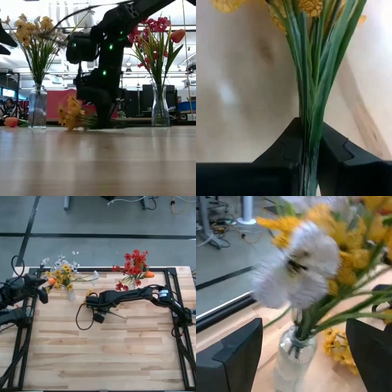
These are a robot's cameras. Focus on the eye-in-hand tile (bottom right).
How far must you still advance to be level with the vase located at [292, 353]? 0.092 m.
